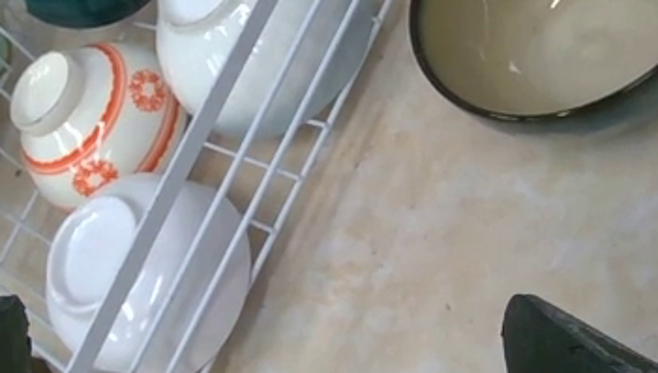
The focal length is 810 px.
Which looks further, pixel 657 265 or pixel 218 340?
pixel 218 340

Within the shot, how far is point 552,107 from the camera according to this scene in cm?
35.9

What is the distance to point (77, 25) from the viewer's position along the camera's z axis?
0.496m

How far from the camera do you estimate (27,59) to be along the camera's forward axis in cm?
62.8

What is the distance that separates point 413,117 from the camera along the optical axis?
41.0 cm

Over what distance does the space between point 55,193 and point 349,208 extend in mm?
168

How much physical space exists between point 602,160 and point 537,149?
0.030m

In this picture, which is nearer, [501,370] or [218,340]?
[501,370]

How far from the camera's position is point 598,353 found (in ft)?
0.368

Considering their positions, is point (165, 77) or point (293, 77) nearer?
point (293, 77)

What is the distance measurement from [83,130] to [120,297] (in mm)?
146

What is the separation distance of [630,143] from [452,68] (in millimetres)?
82

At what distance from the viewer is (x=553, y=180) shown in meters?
0.358

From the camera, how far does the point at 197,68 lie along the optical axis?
15.51 inches

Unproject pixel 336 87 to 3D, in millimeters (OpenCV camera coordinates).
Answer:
(3, -49, 404)

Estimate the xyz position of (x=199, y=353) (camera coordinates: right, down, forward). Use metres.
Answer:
(-0.061, 0.078, 0.373)

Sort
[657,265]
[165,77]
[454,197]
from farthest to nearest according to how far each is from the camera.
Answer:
1. [165,77]
2. [454,197]
3. [657,265]

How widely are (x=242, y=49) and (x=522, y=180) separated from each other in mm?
137

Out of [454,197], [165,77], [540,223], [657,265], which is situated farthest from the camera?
[165,77]

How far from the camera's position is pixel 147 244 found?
316 mm

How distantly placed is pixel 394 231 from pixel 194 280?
9.8 cm

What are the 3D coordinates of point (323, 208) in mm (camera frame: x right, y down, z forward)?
(-4, 12, 418)

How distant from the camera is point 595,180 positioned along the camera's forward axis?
348 millimetres
